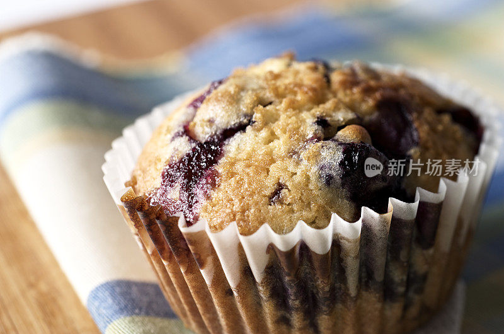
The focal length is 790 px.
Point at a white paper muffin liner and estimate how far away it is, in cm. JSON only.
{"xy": [307, 256], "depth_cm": 13.9}
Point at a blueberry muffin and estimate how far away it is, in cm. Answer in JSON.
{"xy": [309, 180], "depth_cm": 14.0}
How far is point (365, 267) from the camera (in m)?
0.15
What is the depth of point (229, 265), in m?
0.14
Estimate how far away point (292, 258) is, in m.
0.14
